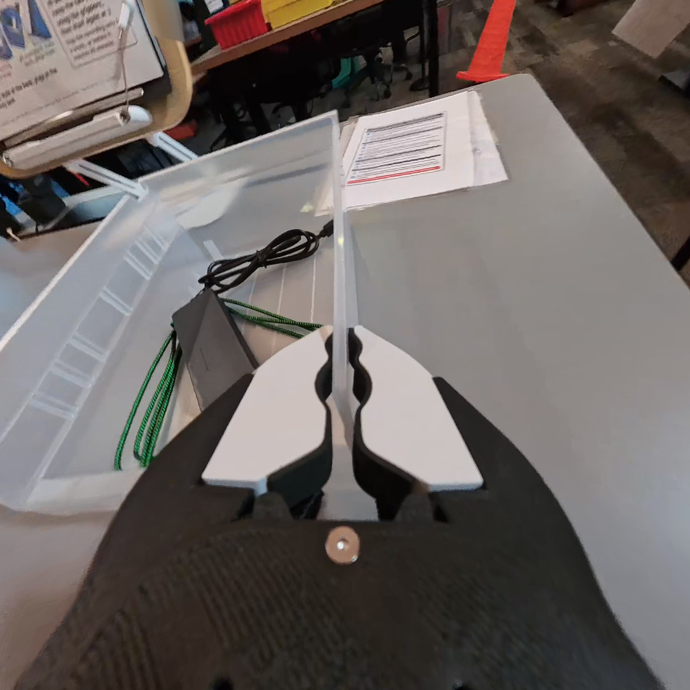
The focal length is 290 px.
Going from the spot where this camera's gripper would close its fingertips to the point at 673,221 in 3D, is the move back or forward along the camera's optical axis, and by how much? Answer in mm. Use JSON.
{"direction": "forward", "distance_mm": 938}

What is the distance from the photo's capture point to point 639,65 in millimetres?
1801

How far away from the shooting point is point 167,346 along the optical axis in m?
0.267

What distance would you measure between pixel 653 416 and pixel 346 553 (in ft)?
0.617

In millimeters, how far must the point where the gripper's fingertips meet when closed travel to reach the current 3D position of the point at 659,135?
2185

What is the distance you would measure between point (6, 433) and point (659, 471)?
336mm

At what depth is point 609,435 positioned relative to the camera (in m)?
0.152

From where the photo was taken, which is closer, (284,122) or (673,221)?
(673,221)

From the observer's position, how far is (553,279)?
8.52 inches

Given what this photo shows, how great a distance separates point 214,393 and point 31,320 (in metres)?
0.119

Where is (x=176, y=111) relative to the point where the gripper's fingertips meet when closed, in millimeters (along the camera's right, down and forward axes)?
(-185, -250, 173)

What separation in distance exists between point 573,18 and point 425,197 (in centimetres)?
405.2

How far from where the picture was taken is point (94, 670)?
3.8 cm

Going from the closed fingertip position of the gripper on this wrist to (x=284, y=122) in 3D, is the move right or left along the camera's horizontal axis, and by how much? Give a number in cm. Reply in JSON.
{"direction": "left", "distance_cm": 55.2}

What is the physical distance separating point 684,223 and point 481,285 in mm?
1467

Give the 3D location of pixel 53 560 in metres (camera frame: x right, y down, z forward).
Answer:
(-0.195, 0.144, 0.193)

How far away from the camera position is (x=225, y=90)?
1.560 m

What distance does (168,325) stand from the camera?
0.281m

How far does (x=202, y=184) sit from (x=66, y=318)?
17.6cm

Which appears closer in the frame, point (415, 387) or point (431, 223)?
point (415, 387)

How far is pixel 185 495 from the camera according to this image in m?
0.061

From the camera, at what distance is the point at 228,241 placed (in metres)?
0.350

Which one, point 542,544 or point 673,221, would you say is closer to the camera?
point 542,544

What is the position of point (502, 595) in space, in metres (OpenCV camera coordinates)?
(0.024, 0.039, 0.045)

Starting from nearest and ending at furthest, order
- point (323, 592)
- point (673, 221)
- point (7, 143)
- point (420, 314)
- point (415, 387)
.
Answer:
point (323, 592), point (415, 387), point (420, 314), point (7, 143), point (673, 221)

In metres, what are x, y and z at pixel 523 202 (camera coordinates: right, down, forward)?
(0.169, -0.135, 0.274)

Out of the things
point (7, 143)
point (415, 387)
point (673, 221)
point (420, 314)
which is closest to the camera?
point (415, 387)
